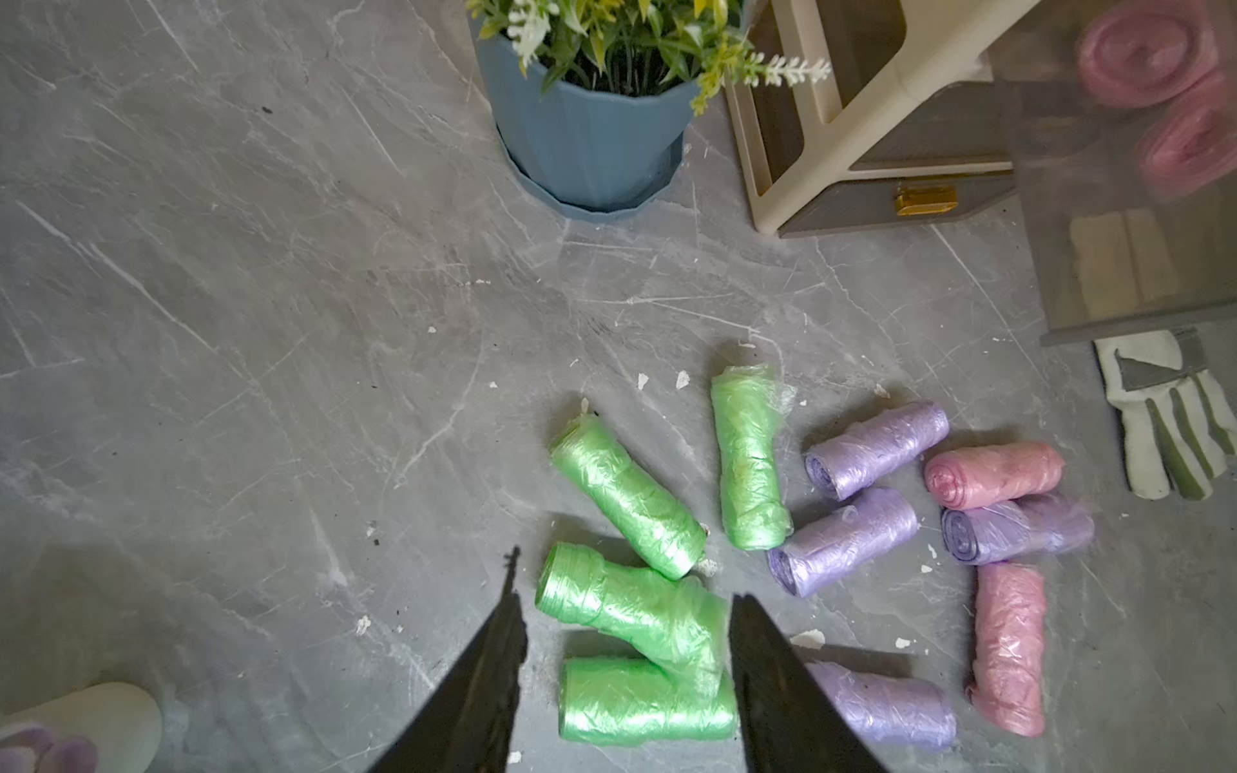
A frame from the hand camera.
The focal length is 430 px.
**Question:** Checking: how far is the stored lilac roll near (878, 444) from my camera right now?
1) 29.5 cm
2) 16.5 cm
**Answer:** 1) 29.5 cm

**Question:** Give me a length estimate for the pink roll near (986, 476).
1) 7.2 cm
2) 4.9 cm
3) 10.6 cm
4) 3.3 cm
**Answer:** 3) 10.6 cm

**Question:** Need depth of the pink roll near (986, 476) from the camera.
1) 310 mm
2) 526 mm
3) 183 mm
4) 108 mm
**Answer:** 1) 310 mm

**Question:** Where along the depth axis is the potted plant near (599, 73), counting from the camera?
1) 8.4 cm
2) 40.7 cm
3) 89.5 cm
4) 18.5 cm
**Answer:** 4) 18.5 cm

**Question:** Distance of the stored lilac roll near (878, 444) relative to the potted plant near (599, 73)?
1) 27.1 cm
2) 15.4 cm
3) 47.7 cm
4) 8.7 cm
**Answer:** 1) 27.1 cm

